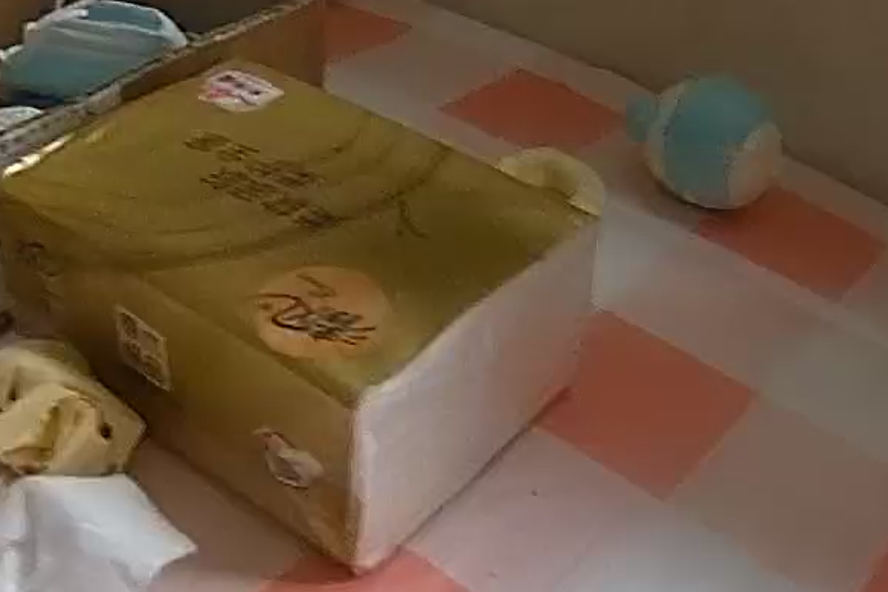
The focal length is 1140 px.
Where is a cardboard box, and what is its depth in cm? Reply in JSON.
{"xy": [334, 308], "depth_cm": 25.0}
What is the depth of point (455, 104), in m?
0.434
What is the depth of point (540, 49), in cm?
47.2
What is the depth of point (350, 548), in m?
0.263
